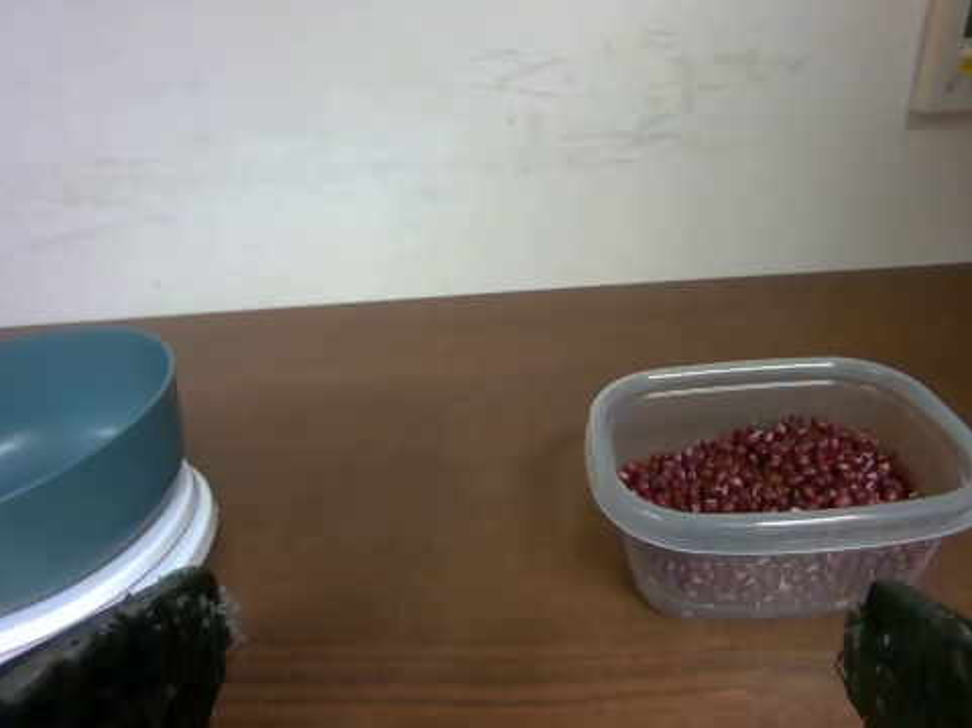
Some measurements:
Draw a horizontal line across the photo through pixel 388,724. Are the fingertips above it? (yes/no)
yes
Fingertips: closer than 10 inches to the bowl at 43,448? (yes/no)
no
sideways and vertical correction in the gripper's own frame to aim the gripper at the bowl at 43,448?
left: 10.8 inches, down: 4.7 inches
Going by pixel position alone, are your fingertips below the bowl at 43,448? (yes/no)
yes
